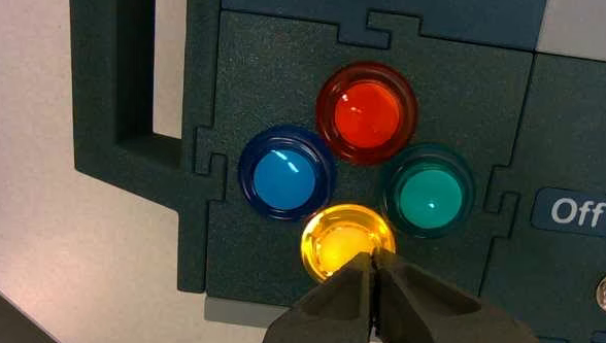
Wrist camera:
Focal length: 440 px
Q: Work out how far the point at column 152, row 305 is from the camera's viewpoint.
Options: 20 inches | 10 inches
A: 10 inches
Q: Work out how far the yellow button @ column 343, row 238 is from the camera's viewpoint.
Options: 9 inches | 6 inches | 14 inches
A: 6 inches
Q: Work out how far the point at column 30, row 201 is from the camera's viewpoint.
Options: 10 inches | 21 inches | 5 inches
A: 10 inches
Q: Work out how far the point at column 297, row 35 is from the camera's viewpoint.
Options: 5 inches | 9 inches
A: 5 inches
